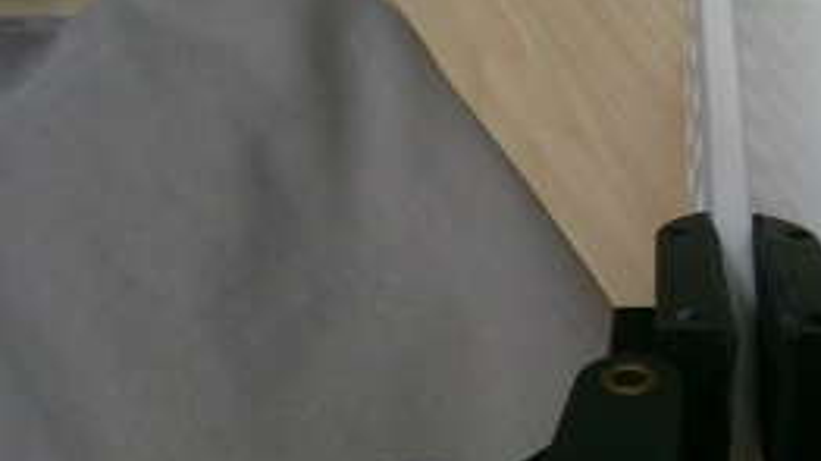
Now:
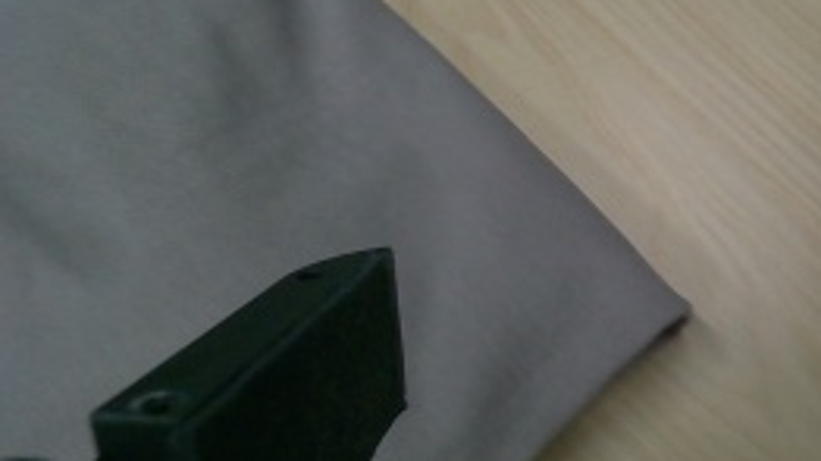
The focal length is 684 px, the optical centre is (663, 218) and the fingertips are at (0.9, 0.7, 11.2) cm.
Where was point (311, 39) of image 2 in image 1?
[360, 146]
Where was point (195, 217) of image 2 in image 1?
[198, 413]
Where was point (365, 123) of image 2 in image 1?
[408, 264]
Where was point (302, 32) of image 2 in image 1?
[350, 138]
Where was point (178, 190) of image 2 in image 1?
[182, 374]
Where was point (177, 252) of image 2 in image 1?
out of view
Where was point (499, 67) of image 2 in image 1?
[572, 176]
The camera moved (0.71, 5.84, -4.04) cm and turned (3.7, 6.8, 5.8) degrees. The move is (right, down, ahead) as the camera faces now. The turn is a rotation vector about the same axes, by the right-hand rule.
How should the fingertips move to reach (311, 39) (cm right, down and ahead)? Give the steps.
In image 1: (360, 146)
Lens distortion: small
Without the rotation = (360, 146) rotated by (-3.7, -6.8, -5.8) degrees = (254, 224)
Parallax in y = 224 - 39 = 185 px
Pixels from centre = 224 - 218 = 6 px
Depth = (focal length * move down - pixels from centre * move ahead) / parallax = (684 * 5.84 - 6 * (-4.04)) / 185 = (3994.56 - (-24.24)) / 185 = 4018.8 / 185 = 21.7 cm
Right of the camera = (x - centre x) * depth / focal length = (311 - 663) * 21.7 / 684 = -11.2 cm
Down from the camera = (y - centre y) * depth / focal length = (39 - 218) * 21.7 / 684 = -5.7 cm
Offset = (right, down, depth) - fingertips = (-11.2, -5.7, 21.7) - (0.9, 0.7, 11.2) = (-12.1, -6.4, 10.5) cm
Between the fingers? no
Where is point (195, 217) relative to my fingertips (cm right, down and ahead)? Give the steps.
In image 1: (198, 413)
Lens distortion: small
Without the rotation = (198, 413) rotated by (-3.7, -6.8, -5.8) degrees = (83, 540)
Parallax in y = 540 - 217 = 323 px
Pixels from centre = 540 - 218 = 322 px
Depth = (focal length * move down - pixels from centre * move ahead) / parallax = (684 * 5.84 - 322 * (-4.04)) / 323 = (3994.56 - (-1300.88)) / 323 = 5295.44 / 323 = 16.4 cm
Right of the camera = (x - centre x) * depth / focal length = (195 - 663) * 16.4 / 684 = -11.2 cm
Down from the camera = (y - centre y) * depth / focal length = (217 - 218) * 16.4 / 684 = 0.0 cm
Offset = (right, down, depth) - fingertips = (-11.2, 0.0, 16.4) - (0.9, 0.7, 11.2) = (-12.1, -0.7, 5.2) cm
Between the fingers? no
